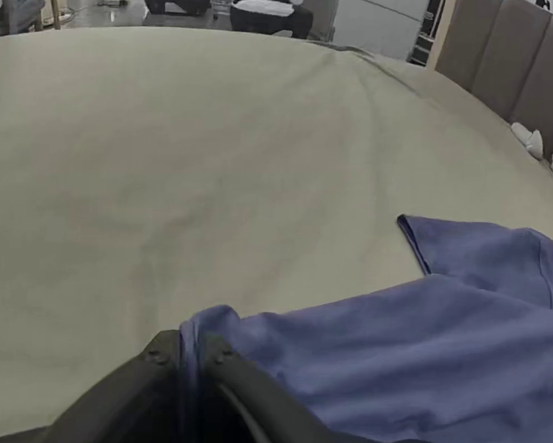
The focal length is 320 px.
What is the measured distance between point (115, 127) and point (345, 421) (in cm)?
29.2

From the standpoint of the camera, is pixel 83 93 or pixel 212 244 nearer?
pixel 212 244

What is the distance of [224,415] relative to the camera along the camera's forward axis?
81 mm

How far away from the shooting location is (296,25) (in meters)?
2.377

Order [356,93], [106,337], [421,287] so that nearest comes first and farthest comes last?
1. [106,337]
2. [421,287]
3. [356,93]

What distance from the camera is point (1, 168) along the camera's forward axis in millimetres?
186

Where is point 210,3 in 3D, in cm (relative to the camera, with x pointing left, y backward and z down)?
(58.5, -289.9, -240.4)

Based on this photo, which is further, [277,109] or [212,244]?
[277,109]

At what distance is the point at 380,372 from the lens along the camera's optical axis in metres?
0.152

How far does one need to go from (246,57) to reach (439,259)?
446mm

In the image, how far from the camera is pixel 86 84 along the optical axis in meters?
0.314

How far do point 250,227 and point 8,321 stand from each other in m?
0.165

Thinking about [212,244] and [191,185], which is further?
[191,185]

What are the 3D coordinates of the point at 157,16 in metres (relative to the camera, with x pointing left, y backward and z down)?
(1.113, -2.637, -2.126)

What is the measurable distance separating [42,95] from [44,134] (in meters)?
0.096

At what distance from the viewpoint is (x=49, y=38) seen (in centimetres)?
42.4

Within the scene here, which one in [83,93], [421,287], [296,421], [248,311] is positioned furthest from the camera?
[83,93]

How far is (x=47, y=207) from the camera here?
0.581 ft

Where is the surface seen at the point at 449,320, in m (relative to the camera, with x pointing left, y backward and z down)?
(-0.116, -0.188, 0.064)

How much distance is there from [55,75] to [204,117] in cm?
22.9

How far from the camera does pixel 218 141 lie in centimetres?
28.7

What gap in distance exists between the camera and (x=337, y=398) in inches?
5.56

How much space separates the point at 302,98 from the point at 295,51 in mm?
268
